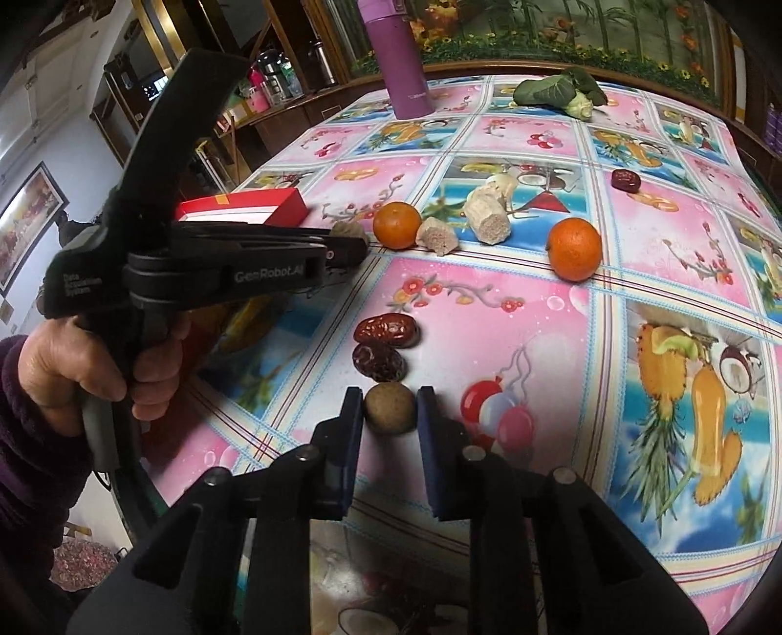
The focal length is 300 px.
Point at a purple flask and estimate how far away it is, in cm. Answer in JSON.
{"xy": [403, 71], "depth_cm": 31.9}
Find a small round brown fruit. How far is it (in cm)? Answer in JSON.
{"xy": [389, 402], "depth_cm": 11.5}
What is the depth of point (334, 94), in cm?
115.4
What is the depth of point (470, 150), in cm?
26.1
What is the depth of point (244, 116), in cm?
142.4
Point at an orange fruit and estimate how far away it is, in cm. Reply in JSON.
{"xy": [574, 245], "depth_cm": 12.4}
